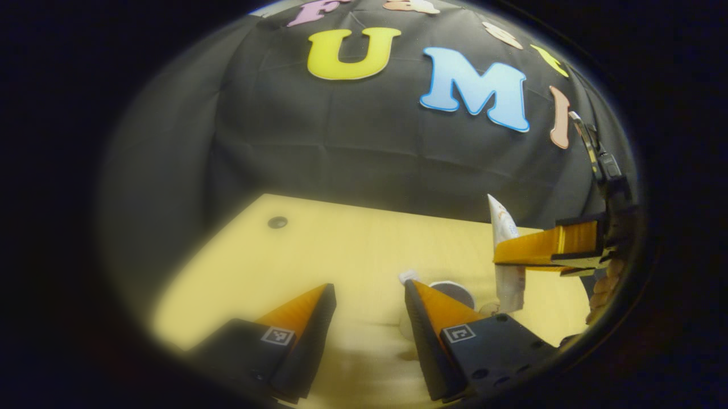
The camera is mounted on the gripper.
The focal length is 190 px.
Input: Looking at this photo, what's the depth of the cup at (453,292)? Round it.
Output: 21 cm.
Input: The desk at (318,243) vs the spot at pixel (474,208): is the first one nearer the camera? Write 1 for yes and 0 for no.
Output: 1
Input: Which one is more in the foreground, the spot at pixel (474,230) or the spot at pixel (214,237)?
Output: The spot at pixel (214,237).
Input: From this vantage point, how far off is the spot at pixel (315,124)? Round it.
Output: 54 cm.
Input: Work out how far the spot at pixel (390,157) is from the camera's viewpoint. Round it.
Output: 56 cm.
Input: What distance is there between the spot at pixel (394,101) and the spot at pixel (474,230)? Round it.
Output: 54 cm.
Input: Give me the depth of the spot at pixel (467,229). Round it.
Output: 52 cm.
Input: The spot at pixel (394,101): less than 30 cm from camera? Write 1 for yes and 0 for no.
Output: 0
